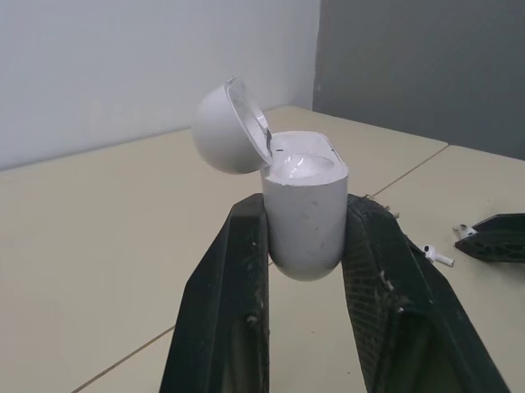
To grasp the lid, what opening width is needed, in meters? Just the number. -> 0.019
